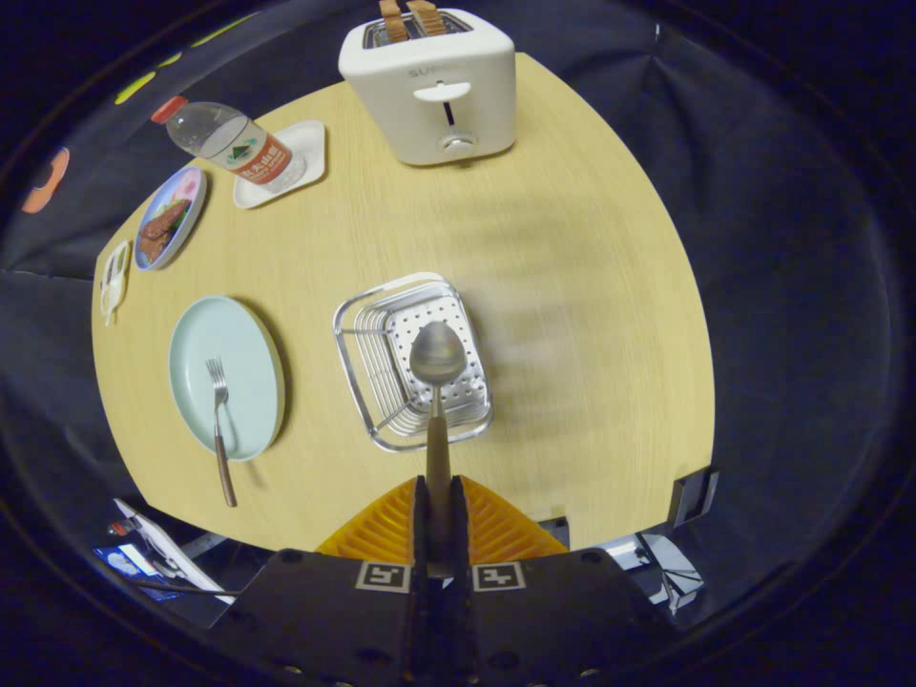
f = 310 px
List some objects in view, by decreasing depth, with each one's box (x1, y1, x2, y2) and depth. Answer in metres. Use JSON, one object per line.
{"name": "light blue plate", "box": [169, 297, 284, 461], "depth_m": 0.286}
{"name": "white plastic object", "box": [233, 120, 325, 209], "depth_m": 0.271}
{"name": "orange object", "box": [316, 477, 418, 565], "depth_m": 0.087}
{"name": "orange object", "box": [459, 475, 567, 565], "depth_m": 0.087}

